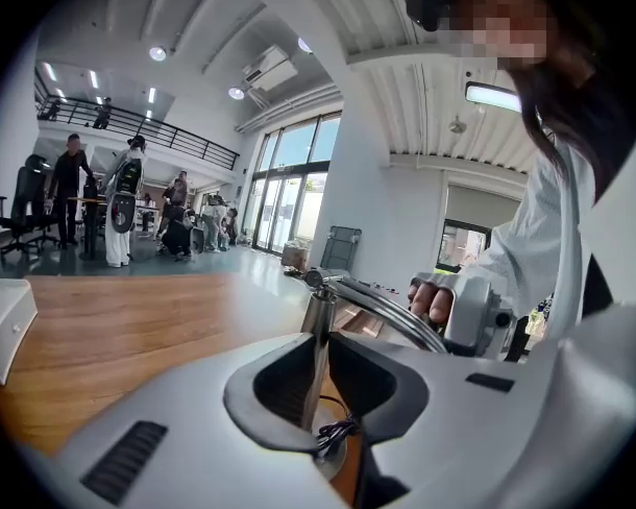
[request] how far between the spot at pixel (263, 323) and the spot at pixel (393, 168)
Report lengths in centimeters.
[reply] 311.1
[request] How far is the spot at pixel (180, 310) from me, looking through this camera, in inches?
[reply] 14.2
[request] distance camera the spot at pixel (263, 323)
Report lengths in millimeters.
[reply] 445
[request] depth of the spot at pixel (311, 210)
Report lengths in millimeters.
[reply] 3884
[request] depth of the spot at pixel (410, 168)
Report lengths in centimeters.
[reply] 233.5
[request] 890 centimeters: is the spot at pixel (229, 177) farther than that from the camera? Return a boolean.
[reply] false
